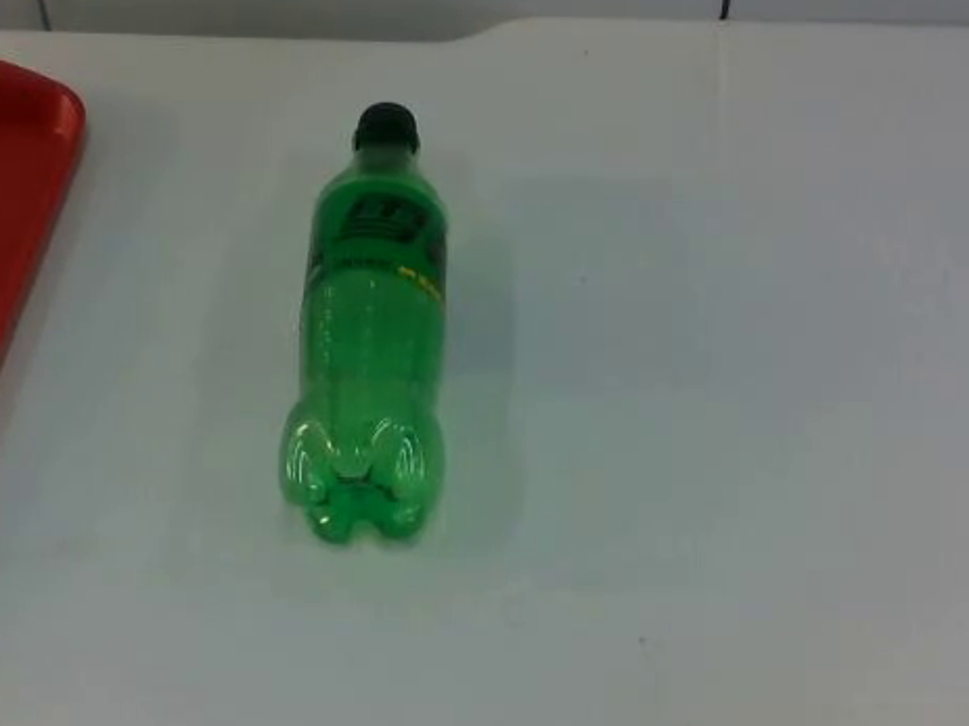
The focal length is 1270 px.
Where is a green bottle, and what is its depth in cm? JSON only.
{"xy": [363, 446], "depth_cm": 45.4}
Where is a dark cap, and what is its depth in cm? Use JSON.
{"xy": [386, 124], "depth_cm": 59.0}
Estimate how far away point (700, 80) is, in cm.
67.6
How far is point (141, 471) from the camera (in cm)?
52.0
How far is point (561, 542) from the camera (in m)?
0.48
